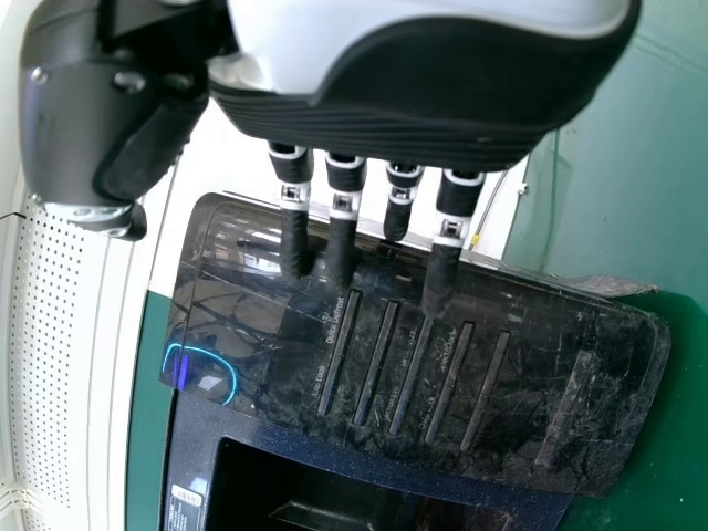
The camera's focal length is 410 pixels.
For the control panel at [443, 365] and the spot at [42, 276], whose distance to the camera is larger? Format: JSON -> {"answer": "spot at [42, 276]"}
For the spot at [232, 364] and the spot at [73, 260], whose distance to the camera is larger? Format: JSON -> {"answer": "spot at [73, 260]"}
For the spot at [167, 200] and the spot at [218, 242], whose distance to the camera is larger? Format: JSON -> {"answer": "spot at [167, 200]"}
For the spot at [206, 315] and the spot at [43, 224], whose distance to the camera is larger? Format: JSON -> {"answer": "spot at [43, 224]"}
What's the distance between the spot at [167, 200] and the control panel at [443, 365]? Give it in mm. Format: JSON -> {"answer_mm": 564}
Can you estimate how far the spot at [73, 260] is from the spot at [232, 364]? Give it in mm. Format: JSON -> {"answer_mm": 613}
